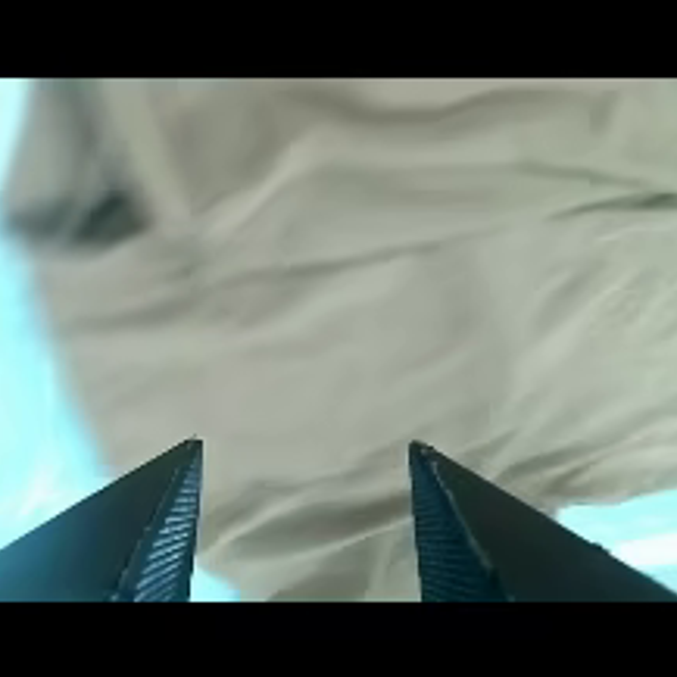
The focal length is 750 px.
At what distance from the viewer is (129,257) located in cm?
23.6

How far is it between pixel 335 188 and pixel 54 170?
0.287 feet

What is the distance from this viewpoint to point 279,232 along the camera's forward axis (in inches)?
9.87

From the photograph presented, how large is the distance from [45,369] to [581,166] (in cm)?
20.5

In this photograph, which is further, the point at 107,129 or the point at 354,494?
the point at 354,494

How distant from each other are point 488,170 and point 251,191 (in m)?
0.09

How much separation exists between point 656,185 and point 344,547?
0.23 meters

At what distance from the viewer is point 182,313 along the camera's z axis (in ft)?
0.84

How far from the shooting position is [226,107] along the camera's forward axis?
0.705 ft

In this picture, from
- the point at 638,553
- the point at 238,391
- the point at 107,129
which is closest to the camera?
the point at 107,129

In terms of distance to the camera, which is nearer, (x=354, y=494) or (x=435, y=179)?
(x=435, y=179)

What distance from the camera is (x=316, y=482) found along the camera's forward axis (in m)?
0.34

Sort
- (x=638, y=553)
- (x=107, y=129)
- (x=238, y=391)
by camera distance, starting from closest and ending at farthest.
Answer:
(x=107, y=129) → (x=238, y=391) → (x=638, y=553)

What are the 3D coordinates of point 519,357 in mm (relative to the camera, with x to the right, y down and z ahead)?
(81, 8, 339)

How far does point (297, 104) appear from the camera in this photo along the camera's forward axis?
0.22 metres

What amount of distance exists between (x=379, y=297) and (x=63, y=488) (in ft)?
0.47

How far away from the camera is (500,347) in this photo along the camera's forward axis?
1.083ft

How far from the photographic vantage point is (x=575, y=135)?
0.27 m

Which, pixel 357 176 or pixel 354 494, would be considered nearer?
pixel 357 176

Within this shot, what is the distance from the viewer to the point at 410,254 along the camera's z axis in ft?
0.91

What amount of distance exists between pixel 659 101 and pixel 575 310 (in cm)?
9.5

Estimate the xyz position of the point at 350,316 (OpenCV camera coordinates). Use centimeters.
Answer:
(0.5, -0.8, 28.8)

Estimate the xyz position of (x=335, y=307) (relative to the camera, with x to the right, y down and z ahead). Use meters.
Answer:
(-0.001, -0.012, 0.282)
